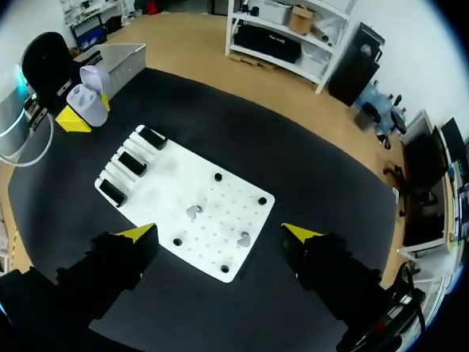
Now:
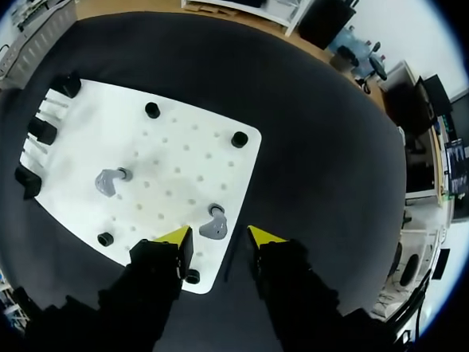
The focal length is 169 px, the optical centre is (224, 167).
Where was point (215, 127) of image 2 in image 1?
[250, 192]
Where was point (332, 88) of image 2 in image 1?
[331, 166]
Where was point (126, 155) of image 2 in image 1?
[199, 198]
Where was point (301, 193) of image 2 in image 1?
hidden
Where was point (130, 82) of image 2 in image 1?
[202, 152]
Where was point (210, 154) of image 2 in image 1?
[246, 206]
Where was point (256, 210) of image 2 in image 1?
[266, 241]
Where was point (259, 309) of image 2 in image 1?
[257, 303]
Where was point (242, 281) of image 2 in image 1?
[250, 280]
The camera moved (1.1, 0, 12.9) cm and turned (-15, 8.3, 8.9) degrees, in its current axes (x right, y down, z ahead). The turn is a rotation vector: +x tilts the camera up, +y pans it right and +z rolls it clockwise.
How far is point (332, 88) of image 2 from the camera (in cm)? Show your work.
Match in image 1: (331, 166)
Lens distortion: too large to triangulate
Depth ≈ 19.3 cm
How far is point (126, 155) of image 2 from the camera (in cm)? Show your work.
Match in image 1: (199, 198)
Lens distortion: too large to triangulate
Depth ≈ 12.9 cm
